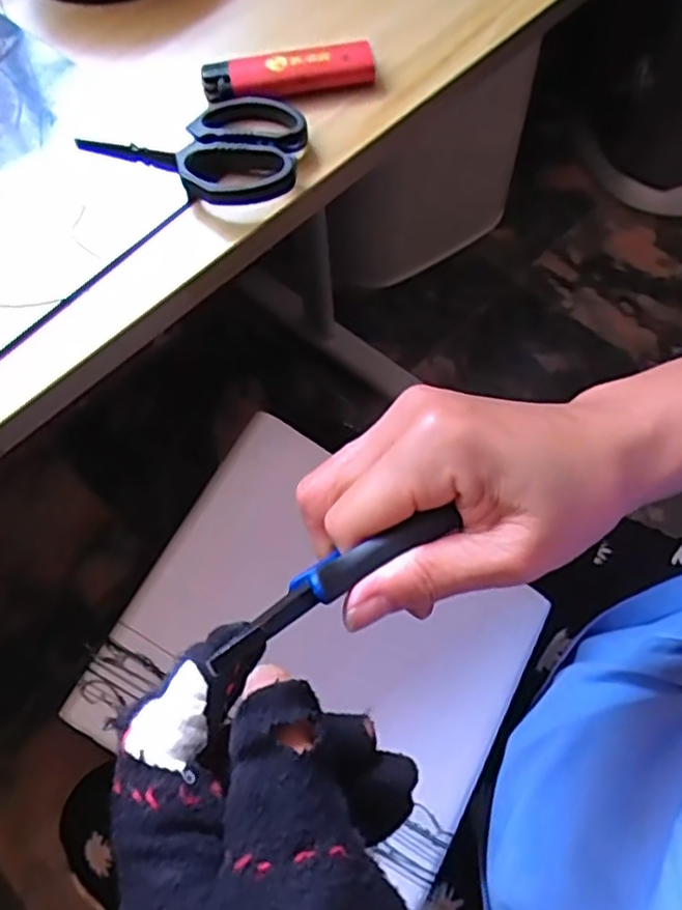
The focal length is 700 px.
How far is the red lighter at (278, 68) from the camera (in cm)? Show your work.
Opposite edges: (202, 87), (375, 61)
Physical size: about 7.8 cm
Size in the image = sqrt((375 - 202)^2 + (87 - 61)^2) = 175 px
Distance from the camera = focal length * physical size / size in the image = 700 * 7.8 / 175 = 31.2 cm
